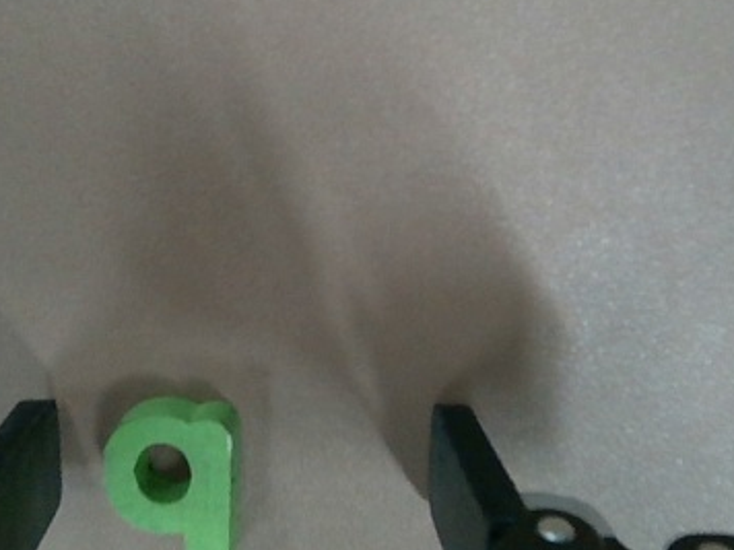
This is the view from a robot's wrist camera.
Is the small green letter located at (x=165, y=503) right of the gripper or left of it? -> The small green letter located at (x=165, y=503)? left.
